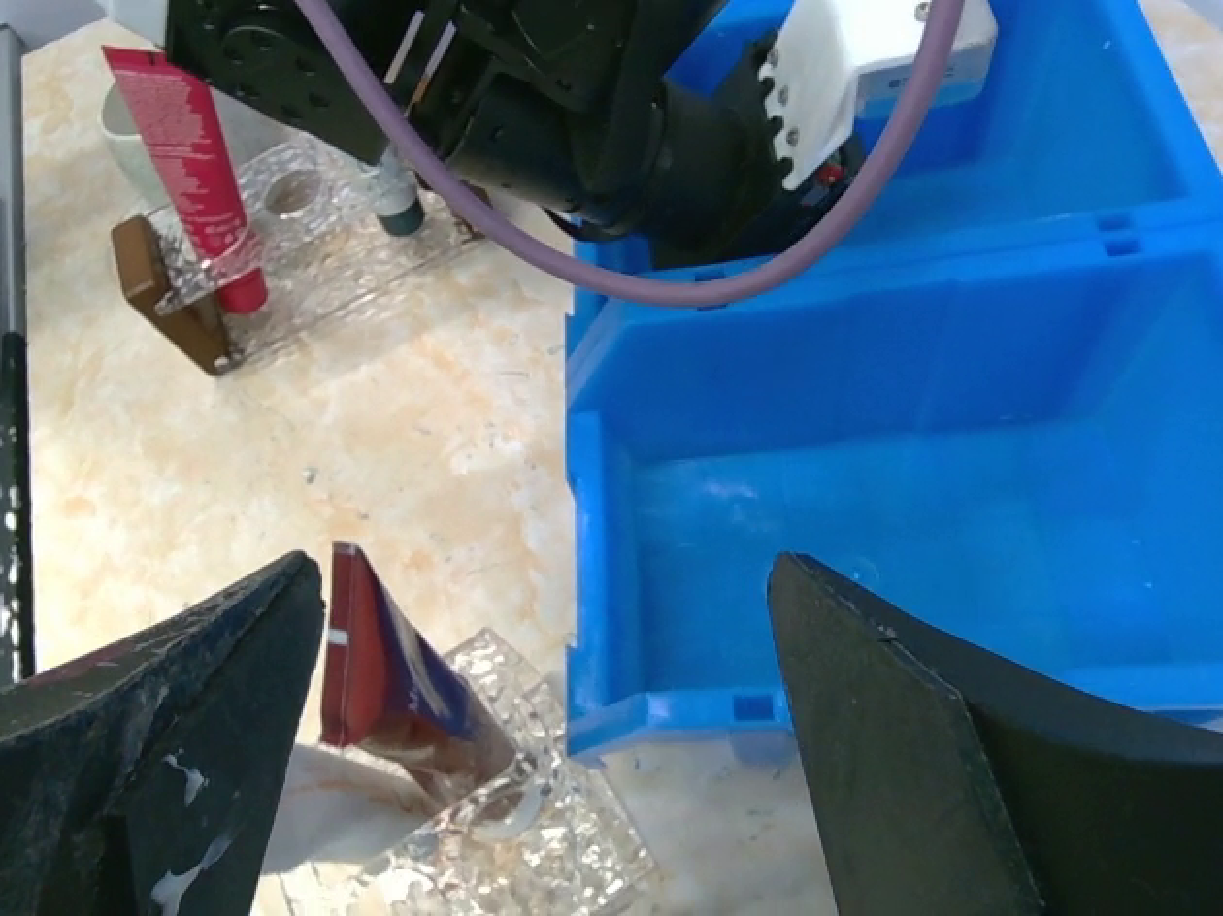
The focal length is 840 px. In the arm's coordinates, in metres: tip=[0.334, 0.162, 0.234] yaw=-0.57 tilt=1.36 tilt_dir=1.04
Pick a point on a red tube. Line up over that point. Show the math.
Red tube: pixel (167, 96)
Spot straight below the gripper: (627, 704)
Offset right in the picture ~ -0.194 m
Offset up in the picture ~ 0.268 m
Picture right, in the arm's axes = (cos(yaw), sin(yaw)) = (cos(-0.57), sin(-0.57)) = (0.842, -0.540)
Picture up, in the arm's axes = (-sin(yaw), cos(yaw)) = (0.540, 0.842)
Move = offset right * picture right + offset up * picture up = -0.194 * (0.842, -0.540) + 0.268 * (0.540, 0.842) = (-0.019, 0.330) m
New position = tip + move = (0.334, 0.162) + (-0.019, 0.330) = (0.315, 0.492) m
Distance to move = sqrt((-0.019)**2 + 0.330**2) = 0.331 m
Lined up before the move (within 0.02 m)? 0.331 >= 0.02, so no
